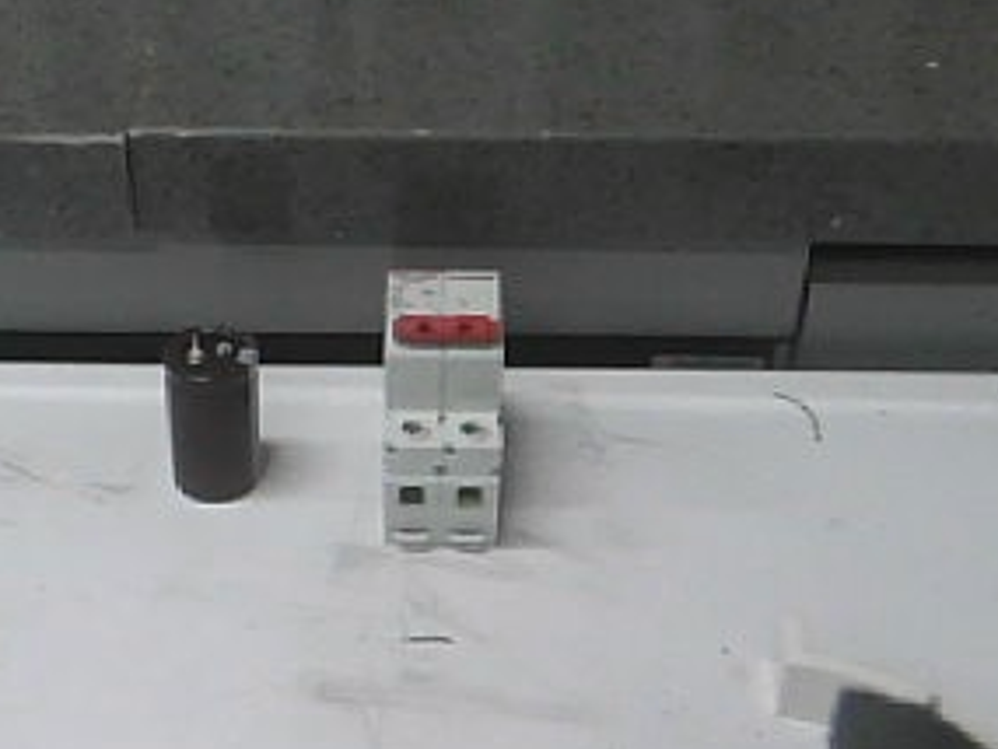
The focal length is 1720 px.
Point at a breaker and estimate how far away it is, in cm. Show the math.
Location: (446, 313)
Endpoints: (442, 271), (442, 544)
Apparent size = 544 - 271 = 273 px
True size ≈ 8.6 cm
Depth = focal length · true size / apparent size = 1720 · 8.6 / 273 = 54.2 cm
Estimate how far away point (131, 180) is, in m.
0.574
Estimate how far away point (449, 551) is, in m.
0.542
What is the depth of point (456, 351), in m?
0.517
